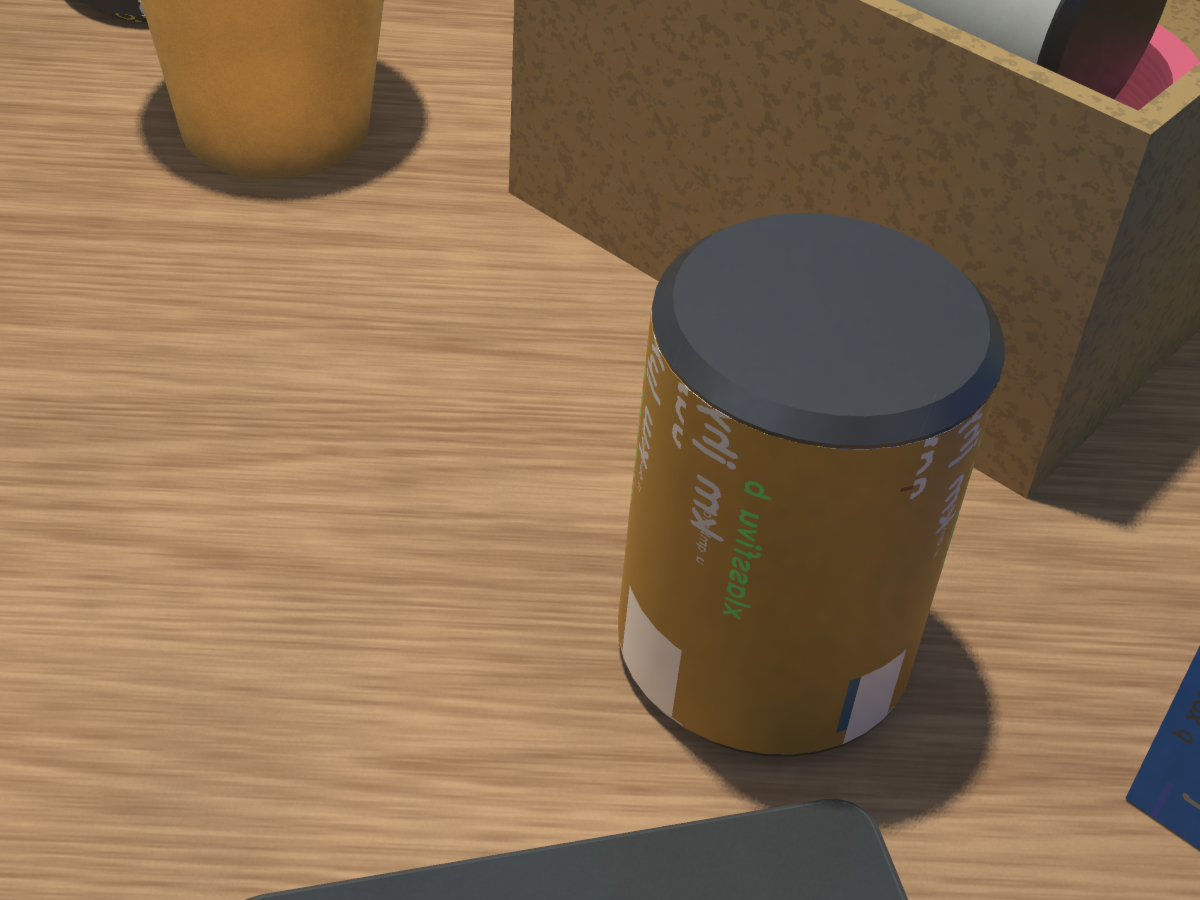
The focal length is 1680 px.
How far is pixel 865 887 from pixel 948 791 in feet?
0.135

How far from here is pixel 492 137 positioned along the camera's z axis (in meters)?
0.580

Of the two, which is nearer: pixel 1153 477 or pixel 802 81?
pixel 802 81

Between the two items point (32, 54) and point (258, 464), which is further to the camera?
point (32, 54)

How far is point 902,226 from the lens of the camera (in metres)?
0.450

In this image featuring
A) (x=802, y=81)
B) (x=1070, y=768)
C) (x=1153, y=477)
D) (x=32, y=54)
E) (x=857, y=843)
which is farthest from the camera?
(x=32, y=54)

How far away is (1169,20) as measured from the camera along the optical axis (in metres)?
0.663

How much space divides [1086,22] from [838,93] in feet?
0.255

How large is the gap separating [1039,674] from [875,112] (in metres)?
0.150

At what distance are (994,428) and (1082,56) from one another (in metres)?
0.108

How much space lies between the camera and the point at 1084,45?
1.540 ft

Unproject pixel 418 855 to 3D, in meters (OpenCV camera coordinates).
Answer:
(-0.041, 0.091, 0.375)

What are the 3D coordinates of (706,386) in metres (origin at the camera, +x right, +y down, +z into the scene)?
(0.021, -0.013, 0.332)

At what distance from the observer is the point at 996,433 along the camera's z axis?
1.523ft

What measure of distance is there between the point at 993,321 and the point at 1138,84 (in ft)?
0.829

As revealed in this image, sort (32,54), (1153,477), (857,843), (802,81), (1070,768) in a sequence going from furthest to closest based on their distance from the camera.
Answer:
(32,54), (1153,477), (802,81), (1070,768), (857,843)

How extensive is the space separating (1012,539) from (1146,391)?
8.2 centimetres

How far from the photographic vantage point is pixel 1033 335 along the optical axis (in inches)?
17.25

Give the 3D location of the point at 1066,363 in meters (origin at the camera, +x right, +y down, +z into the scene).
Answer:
(0.121, -0.022, 0.435)

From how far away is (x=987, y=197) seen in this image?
0.426m

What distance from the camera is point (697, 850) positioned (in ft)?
1.217

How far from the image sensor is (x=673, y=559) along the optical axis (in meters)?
0.368
